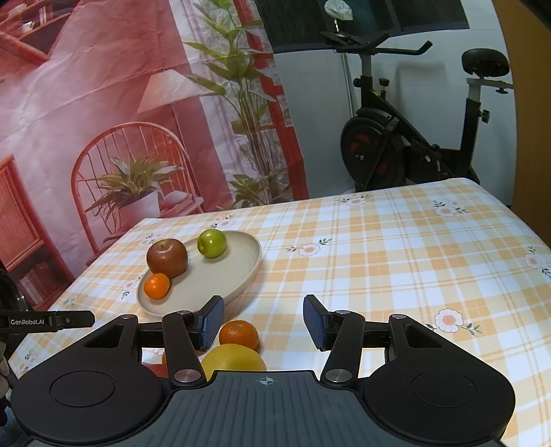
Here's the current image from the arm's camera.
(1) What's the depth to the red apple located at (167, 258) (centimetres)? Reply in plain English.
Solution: Along the camera's viewing axis, the red apple located at (167, 258) is 37 centimetres out.
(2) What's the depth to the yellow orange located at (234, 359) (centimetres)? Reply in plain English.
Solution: Along the camera's viewing axis, the yellow orange located at (234, 359) is 18 centimetres out.
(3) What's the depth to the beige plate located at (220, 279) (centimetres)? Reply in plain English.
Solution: Along the camera's viewing axis, the beige plate located at (220, 279) is 36 centimetres out.
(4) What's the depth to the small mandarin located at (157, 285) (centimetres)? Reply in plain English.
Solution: Along the camera's viewing axis, the small mandarin located at (157, 285) is 34 centimetres out.
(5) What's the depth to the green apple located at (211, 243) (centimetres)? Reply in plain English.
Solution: Along the camera's viewing axis, the green apple located at (211, 243) is 39 centimetres out.
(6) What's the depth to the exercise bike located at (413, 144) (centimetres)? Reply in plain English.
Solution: Along the camera's viewing axis, the exercise bike located at (413, 144) is 82 centimetres out.
